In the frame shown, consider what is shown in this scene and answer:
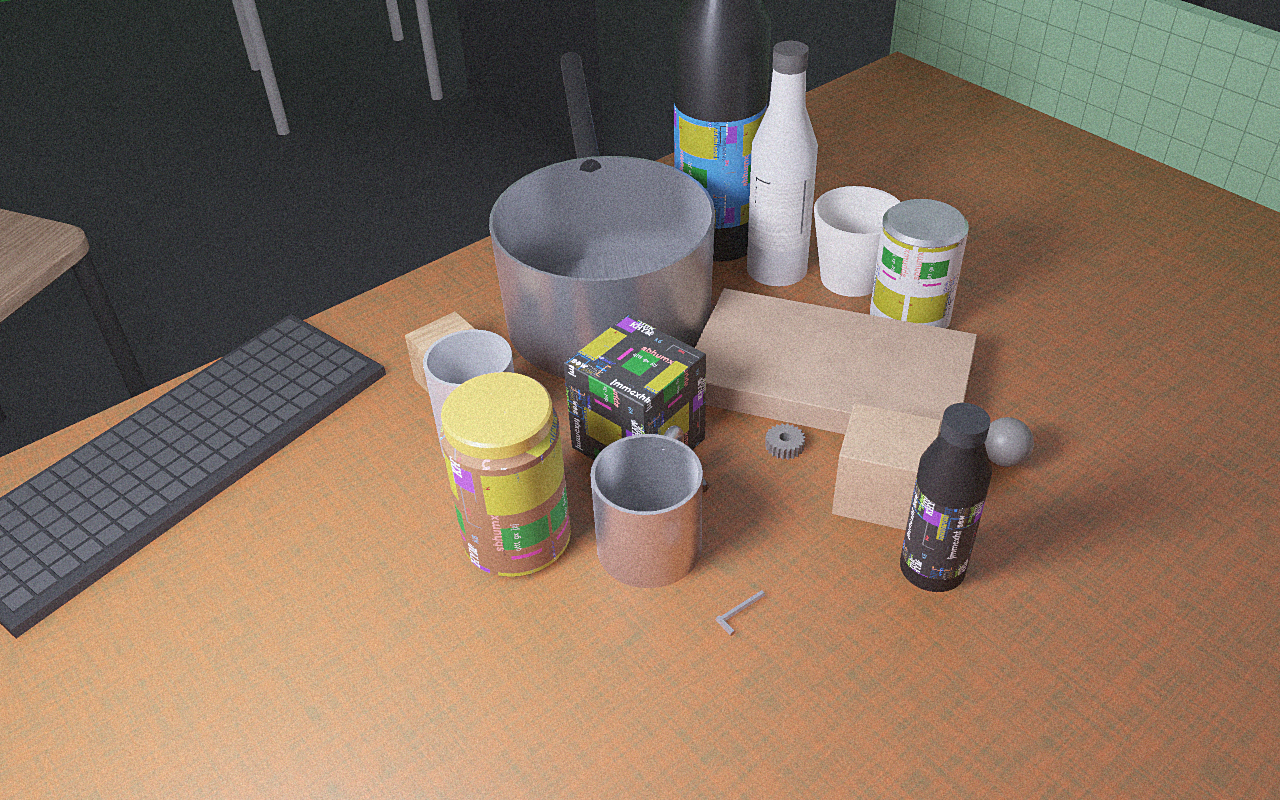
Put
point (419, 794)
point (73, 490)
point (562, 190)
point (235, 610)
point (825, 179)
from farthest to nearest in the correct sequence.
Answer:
1. point (825, 179)
2. point (562, 190)
3. point (73, 490)
4. point (235, 610)
5. point (419, 794)

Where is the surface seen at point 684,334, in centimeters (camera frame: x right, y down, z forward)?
(4.0, -5.8, 98.9)

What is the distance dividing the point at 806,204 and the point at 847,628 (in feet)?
1.389

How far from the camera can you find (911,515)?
78.4cm

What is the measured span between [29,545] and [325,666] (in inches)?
10.46

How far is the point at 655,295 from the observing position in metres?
0.934

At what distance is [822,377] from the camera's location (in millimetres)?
946

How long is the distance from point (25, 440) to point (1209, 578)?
1812 millimetres

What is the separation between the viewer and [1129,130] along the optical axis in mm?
1246

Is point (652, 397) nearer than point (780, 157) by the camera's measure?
Yes

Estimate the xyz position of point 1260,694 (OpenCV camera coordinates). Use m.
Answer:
(0.413, 0.196, 0.738)

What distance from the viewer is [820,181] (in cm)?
122.6

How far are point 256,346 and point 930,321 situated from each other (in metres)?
0.613

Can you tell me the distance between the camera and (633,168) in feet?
3.468

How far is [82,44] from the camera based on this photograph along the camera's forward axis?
120.10 inches

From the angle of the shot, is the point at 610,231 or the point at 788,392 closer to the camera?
the point at 788,392

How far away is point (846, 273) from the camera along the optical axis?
104.9 centimetres
